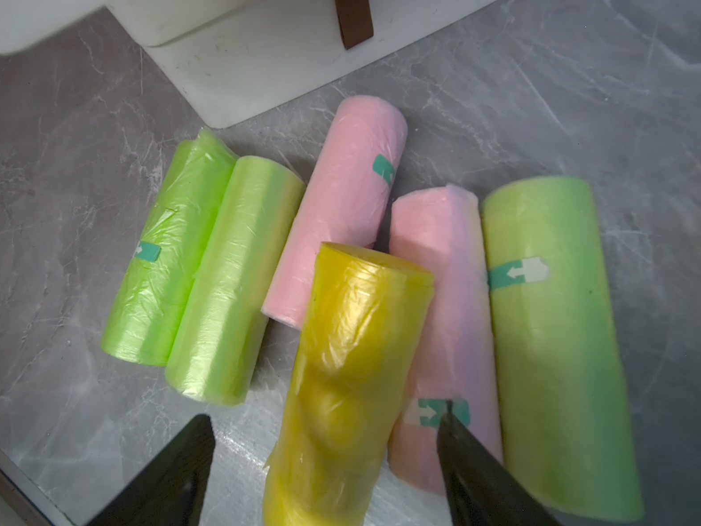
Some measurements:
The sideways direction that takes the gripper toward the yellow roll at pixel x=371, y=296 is right.
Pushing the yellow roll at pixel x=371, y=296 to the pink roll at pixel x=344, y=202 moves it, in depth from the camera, farther
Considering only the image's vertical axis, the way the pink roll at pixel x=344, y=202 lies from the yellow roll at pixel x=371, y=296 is up.
